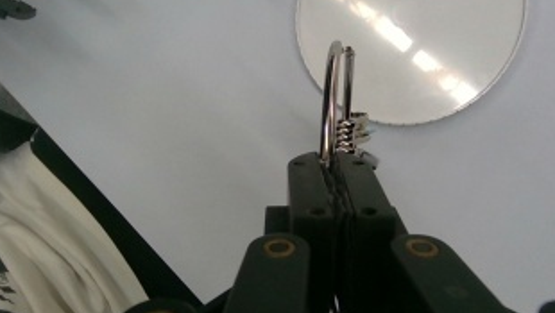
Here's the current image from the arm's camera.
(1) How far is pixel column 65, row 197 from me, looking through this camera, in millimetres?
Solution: roughly 476 mm
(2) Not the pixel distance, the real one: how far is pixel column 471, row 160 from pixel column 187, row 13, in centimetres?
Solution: roughly 27.4 cm
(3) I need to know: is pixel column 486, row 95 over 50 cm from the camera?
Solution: no
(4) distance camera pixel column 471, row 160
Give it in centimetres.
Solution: roughly 29.5 cm
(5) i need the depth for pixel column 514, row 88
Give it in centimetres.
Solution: roughly 28.5 cm
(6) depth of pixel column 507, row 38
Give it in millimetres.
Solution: roughly 274 mm
